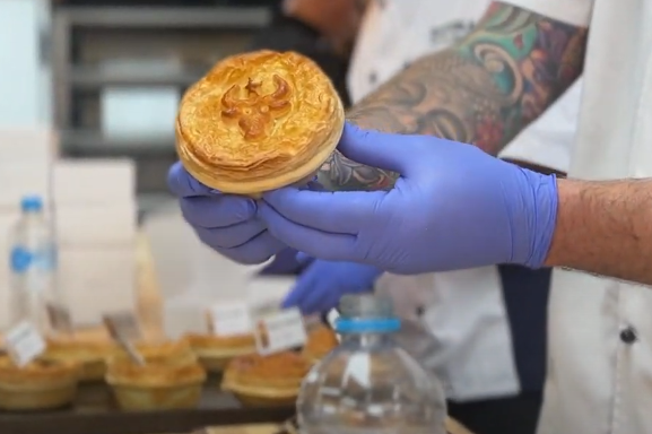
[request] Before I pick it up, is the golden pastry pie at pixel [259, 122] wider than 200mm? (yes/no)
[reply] No.
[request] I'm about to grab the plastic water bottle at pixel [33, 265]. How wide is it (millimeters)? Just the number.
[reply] 64
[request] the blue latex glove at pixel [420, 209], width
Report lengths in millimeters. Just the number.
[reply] 90
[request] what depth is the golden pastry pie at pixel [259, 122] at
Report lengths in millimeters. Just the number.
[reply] 1021
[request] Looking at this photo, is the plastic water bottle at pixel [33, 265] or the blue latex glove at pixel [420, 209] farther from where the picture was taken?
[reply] plastic water bottle
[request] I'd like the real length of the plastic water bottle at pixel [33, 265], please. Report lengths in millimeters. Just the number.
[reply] 167
